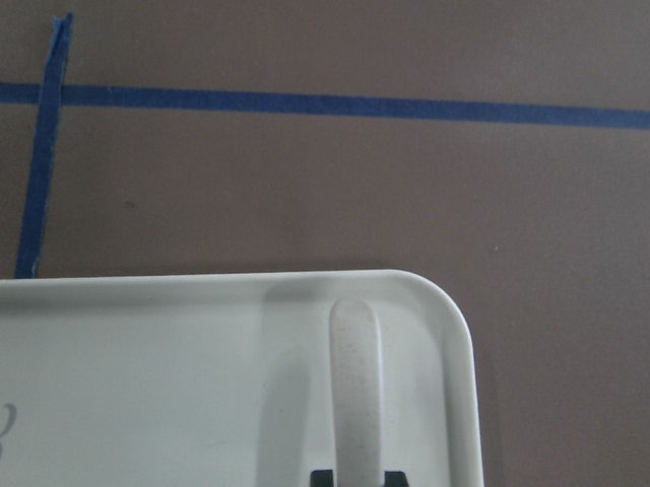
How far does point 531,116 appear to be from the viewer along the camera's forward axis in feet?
0.744

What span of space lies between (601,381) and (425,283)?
9.1 centimetres

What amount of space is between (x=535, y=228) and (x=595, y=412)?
0.272 feet

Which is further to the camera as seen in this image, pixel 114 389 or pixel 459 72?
pixel 459 72

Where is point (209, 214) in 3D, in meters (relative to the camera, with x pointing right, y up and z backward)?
(-0.051, 0.014, -0.209)

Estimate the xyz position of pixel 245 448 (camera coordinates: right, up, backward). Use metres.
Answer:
(-0.032, -0.081, -0.190)

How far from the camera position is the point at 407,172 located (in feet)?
0.715

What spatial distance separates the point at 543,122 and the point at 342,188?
103 millimetres

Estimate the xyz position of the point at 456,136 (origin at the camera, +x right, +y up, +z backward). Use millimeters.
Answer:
(62, 52, -223)

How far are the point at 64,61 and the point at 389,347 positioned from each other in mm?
198

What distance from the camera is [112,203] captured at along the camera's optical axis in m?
0.208

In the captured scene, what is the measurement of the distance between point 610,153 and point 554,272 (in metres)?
0.067

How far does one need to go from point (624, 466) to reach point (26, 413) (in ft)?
0.810

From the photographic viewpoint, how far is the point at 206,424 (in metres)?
0.191

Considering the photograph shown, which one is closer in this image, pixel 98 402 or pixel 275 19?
pixel 98 402

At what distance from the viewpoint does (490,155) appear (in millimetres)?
222

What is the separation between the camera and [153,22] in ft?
0.740

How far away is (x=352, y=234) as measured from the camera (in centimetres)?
21.1

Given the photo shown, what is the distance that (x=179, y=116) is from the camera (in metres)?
0.217

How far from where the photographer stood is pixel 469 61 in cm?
23.1
